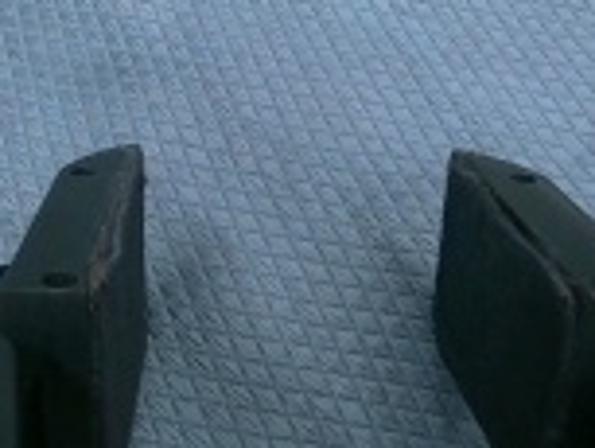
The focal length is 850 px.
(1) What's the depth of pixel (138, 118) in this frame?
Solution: That's 12.2 centimetres.
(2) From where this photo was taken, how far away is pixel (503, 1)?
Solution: 14.0 centimetres, roughly.
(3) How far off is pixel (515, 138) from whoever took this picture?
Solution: That's 12.7 centimetres.
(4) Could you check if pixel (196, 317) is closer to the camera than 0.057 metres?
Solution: no
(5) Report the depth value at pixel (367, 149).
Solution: 12.4 centimetres from the camera.
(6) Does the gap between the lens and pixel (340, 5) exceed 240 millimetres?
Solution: no
